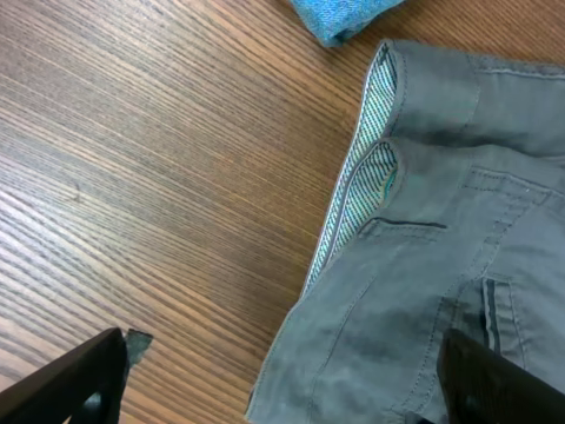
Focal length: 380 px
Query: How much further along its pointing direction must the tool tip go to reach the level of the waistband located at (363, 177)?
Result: 0.11 metres
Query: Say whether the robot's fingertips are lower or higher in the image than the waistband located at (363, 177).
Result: lower
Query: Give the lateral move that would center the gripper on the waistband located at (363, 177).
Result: 0.04 metres to the right
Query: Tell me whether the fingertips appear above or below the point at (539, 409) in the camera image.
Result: above
